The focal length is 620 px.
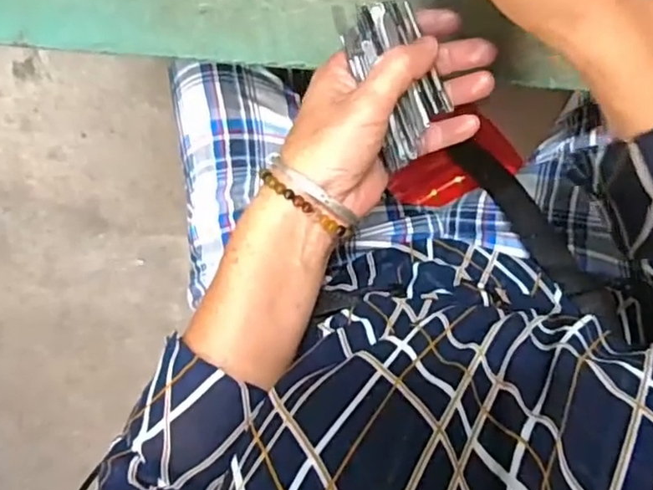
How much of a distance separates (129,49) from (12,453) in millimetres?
1034

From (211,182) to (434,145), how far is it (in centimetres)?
22.2

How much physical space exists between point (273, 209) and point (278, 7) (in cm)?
16.7

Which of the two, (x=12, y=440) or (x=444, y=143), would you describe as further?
(x=12, y=440)

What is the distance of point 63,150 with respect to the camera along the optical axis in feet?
3.42

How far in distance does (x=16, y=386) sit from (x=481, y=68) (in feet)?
3.65

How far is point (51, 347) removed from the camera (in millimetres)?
1128

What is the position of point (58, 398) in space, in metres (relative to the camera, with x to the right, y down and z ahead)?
(-0.495, 0.284, 1.155)

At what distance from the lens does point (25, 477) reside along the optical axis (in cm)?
118.3

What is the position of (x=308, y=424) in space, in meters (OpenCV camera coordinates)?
(-0.008, 0.078, 0.269)

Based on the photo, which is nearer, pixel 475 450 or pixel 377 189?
pixel 475 450

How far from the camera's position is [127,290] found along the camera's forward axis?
3.640ft

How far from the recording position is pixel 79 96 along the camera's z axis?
102.4cm

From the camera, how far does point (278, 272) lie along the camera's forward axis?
33.3 cm

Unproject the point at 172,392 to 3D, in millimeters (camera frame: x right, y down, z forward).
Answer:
(-84, 81, 342)

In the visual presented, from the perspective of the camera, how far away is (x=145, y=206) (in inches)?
42.78

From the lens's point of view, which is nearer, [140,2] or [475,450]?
[475,450]

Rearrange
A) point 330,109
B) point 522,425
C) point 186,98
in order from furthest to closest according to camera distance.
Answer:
point 186,98, point 330,109, point 522,425

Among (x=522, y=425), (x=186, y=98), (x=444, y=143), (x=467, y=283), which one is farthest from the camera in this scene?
(x=186, y=98)

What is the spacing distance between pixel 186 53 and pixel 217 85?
0.276 ft

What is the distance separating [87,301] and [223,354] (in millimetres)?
859

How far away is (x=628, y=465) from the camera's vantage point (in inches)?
9.54

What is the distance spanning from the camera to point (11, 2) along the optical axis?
0.42 metres
